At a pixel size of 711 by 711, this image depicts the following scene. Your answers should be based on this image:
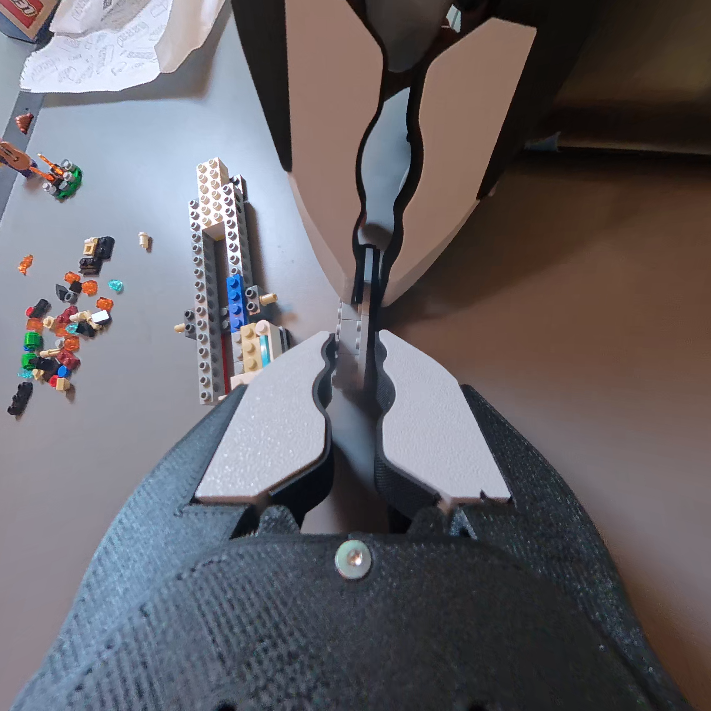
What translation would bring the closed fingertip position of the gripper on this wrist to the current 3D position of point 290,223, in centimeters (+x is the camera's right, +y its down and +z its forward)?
(-3.9, -7.0, 3.4)

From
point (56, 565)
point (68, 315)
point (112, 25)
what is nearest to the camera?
point (56, 565)

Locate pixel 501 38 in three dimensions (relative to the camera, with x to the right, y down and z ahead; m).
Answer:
(0.038, -0.083, 0.078)

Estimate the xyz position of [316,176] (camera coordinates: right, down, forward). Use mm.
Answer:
(-13, -59, 98)

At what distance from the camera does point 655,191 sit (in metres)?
0.127

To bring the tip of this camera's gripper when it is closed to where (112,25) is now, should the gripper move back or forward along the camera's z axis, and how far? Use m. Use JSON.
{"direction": "forward", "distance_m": 0.124}

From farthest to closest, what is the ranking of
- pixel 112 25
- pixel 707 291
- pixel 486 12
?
pixel 112 25 → pixel 707 291 → pixel 486 12

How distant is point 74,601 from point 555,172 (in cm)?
33.5

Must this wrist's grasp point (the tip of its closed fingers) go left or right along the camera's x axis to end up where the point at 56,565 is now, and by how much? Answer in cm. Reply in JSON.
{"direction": "left", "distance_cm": 17.3}

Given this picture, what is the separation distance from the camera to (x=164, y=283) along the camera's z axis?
7.73 inches

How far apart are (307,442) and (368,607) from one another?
0.037 meters

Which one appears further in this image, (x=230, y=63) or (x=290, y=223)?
(x=230, y=63)

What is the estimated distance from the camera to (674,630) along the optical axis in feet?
0.323

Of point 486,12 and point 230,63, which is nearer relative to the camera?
point 486,12

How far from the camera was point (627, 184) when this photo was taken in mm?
131

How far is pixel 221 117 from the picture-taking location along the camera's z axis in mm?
214

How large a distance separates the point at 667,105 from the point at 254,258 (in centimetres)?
20.1

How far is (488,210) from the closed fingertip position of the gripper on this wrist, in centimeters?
9.0

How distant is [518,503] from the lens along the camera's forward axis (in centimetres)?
6.3

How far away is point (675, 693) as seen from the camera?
0.040 meters

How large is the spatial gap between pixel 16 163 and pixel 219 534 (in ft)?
1.241

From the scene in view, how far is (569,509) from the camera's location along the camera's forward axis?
6.2cm

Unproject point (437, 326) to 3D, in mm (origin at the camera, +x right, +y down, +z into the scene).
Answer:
(39, -14, 142)

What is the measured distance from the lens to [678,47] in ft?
0.402

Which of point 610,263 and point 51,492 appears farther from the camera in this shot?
point 51,492

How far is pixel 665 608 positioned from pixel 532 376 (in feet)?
0.280

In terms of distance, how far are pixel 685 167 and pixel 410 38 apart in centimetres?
12.7
